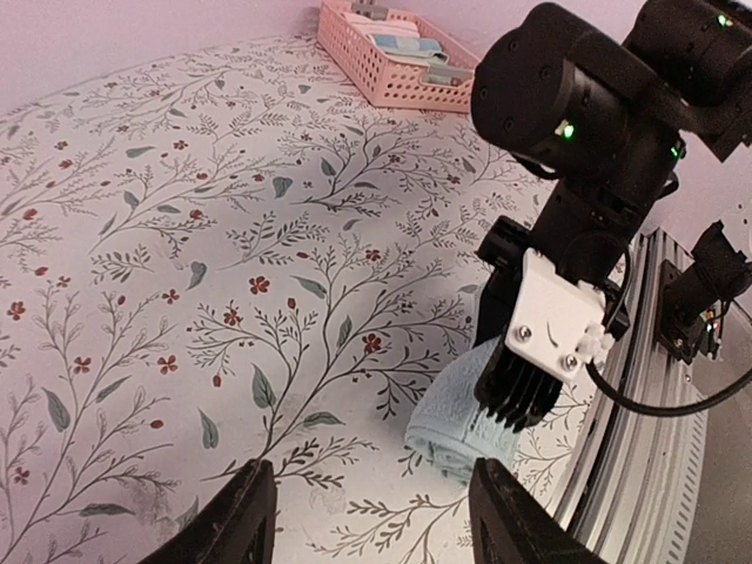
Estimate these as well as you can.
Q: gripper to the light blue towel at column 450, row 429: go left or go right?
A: Right.
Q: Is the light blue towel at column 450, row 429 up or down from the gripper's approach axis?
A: Down.
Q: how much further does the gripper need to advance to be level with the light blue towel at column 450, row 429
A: 8.2 cm.
